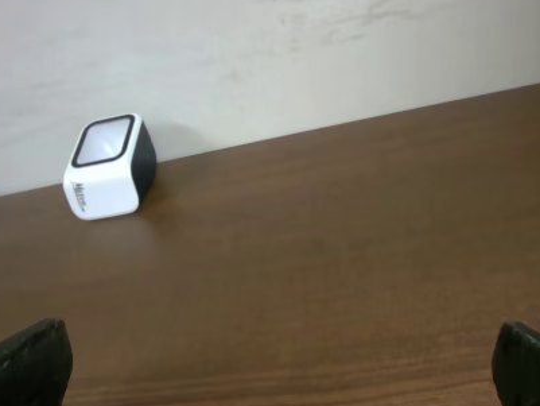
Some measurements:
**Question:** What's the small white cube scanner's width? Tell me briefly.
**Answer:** About 4.5 in.

